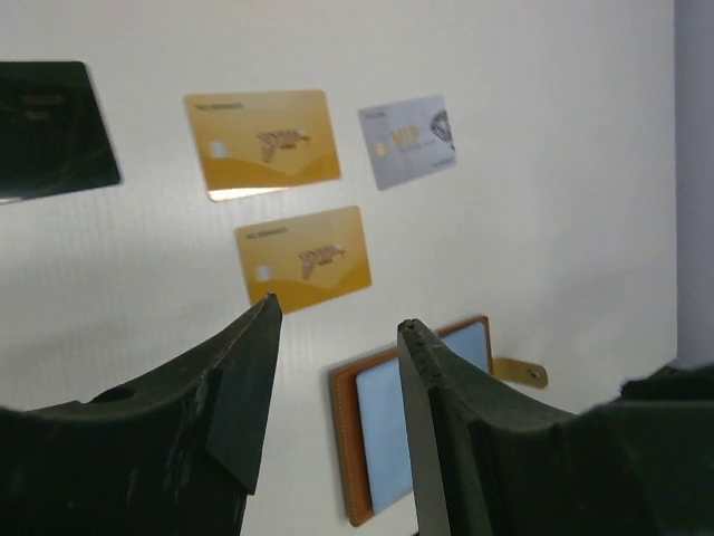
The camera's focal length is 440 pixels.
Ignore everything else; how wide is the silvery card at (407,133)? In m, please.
0.053 metres
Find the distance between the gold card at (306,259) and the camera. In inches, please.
10.2 inches
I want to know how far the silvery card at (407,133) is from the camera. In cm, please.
30.7 centimetres
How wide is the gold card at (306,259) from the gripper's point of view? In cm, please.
5.3 centimetres
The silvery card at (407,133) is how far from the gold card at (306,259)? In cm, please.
12.2 centimetres
